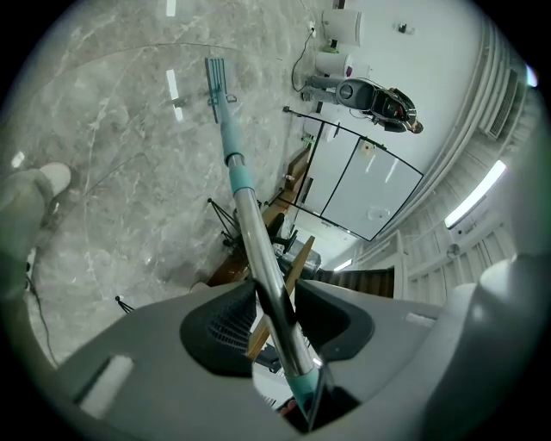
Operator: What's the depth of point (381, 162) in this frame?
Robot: 115.8 centimetres
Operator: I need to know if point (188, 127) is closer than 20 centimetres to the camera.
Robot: no
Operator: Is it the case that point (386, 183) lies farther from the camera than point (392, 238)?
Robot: no
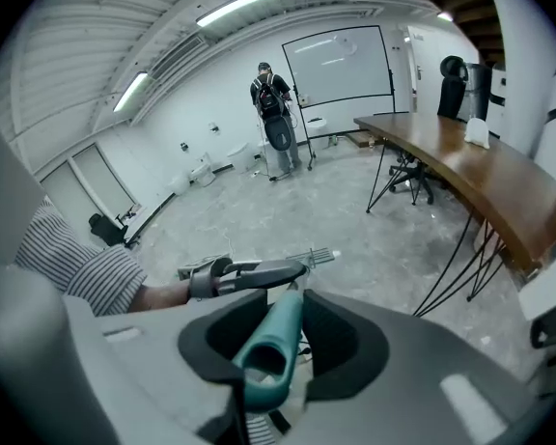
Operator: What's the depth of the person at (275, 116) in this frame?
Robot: 169.8 centimetres
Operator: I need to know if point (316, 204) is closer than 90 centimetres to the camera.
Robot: no
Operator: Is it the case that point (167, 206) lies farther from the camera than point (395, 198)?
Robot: yes
